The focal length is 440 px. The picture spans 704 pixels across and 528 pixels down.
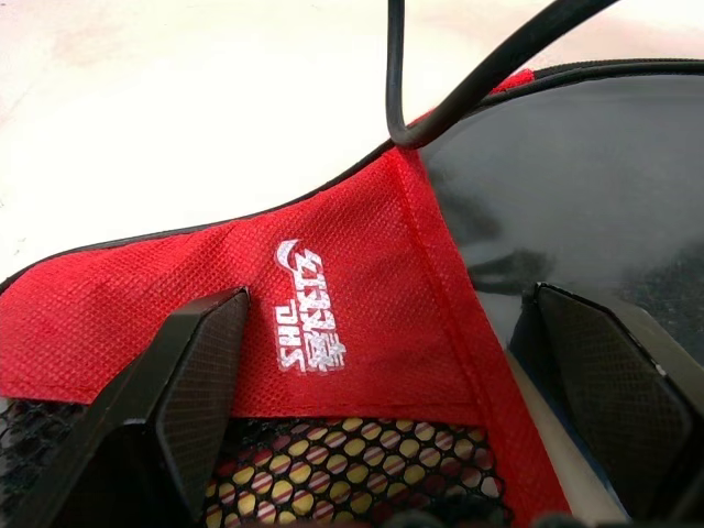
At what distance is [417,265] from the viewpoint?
3.94 inches

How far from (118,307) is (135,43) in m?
0.131

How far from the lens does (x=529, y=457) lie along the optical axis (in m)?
0.084

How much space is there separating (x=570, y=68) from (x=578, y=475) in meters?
0.113

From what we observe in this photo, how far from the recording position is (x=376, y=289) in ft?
0.320

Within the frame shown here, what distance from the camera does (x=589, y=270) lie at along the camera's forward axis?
0.101 metres

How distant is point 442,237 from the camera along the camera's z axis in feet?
0.340

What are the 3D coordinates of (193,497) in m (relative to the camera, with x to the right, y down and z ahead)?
(-0.024, 0.037, 0.068)

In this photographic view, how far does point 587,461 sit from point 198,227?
4.36 inches

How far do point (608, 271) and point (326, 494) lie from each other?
0.080 meters

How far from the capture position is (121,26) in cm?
18.0

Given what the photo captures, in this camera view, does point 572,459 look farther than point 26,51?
No

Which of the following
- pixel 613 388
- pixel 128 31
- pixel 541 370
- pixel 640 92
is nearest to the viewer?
pixel 613 388

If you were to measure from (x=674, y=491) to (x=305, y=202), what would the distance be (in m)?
0.095

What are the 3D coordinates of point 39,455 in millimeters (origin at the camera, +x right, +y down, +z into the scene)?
(-63, 39, 88)

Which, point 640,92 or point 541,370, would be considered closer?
point 541,370

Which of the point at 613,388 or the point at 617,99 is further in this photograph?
the point at 617,99

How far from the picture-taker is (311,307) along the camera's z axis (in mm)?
101

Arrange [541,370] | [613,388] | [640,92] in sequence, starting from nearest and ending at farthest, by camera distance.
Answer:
1. [613,388]
2. [541,370]
3. [640,92]

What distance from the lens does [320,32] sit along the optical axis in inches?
6.82

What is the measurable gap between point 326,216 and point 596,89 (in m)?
0.092

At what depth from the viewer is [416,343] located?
0.089 meters

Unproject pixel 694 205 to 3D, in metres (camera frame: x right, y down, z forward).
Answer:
(0.093, -0.016, 0.115)
